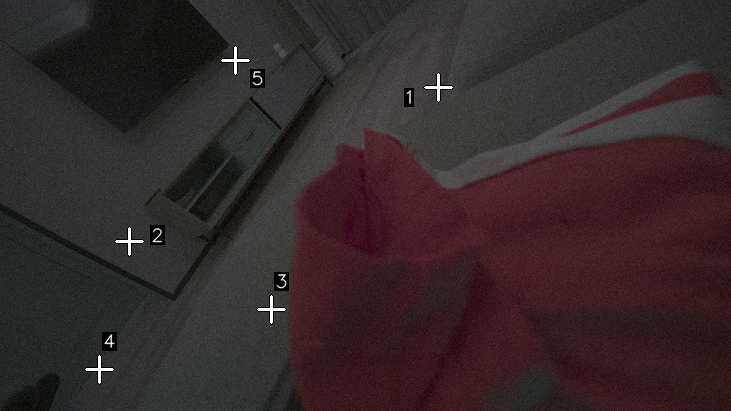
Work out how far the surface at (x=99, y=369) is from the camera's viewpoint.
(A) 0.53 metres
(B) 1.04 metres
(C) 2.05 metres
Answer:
(C) 2.05 metres
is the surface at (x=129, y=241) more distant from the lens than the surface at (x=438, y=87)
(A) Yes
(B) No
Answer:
(A) Yes
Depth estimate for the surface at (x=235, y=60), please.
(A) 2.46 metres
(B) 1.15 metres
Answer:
(A) 2.46 metres
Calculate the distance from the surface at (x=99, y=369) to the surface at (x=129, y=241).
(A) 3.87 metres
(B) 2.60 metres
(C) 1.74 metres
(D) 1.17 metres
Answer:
(D) 1.17 metres
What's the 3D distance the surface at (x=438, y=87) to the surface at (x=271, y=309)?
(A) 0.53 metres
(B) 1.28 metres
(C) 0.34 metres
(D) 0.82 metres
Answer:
(B) 1.28 metres
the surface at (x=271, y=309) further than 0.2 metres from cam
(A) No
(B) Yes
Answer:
(B) Yes
